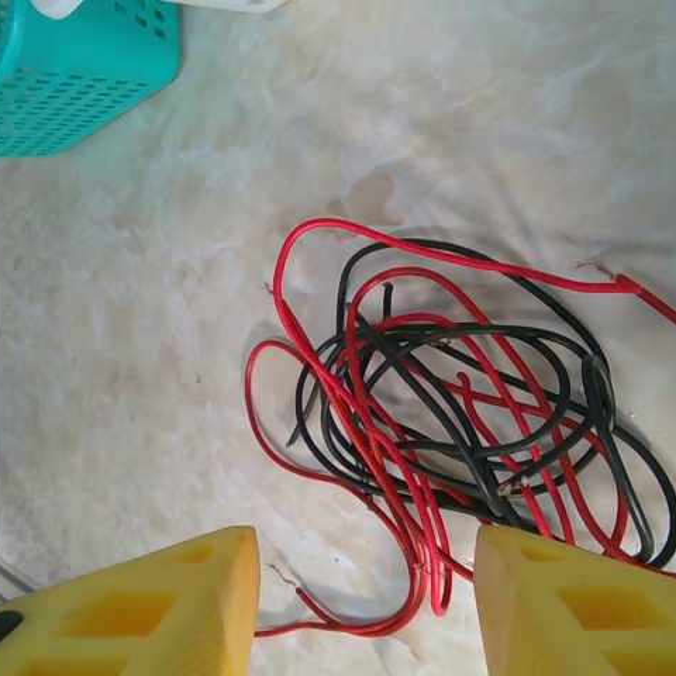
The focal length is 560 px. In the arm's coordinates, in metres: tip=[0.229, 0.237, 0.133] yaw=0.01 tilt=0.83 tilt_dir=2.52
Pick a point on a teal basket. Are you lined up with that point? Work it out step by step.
Teal basket: pixel (48, 85)
Spot straight below the gripper: (599, 452)
Offset right in the image ≈ -0.273 m
Offset up in the image ≈ 0.181 m
Image right, in the arm's axes = (cos(yaw), sin(yaw)) = (cos(0.01), sin(0.01)) = (1.000, 0.010)
Image up, in the arm's axes = (-sin(yaw), cos(yaw)) = (-0.010, 1.000)
Move = offset right × image right + offset up × image up = -0.273 × (1.000, 0.010) + 0.181 × (-0.010, 1.000) = (-0.275, 0.178) m
Target = tip + move = (0.229, 0.237) + (-0.275, 0.178) = (-0.046, 0.415) m
Length of the move = √((-0.275)² + 0.178²) = 0.328 m
Lined up (within 0.02 m)? 0.328 ≥ 0.02, so no
